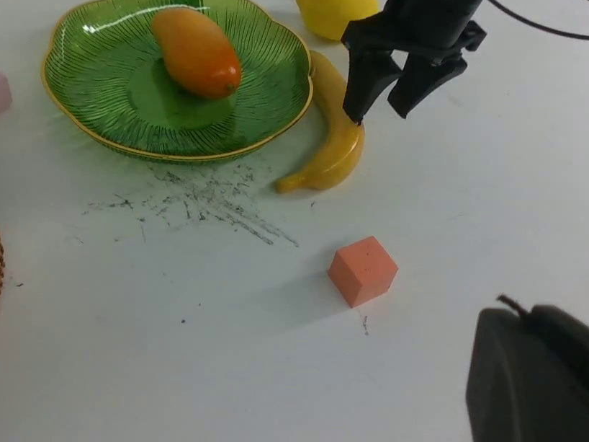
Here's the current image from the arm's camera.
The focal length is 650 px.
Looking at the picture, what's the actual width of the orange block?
2 in
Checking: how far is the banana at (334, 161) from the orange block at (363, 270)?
4 in
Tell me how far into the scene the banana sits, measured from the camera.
22 in
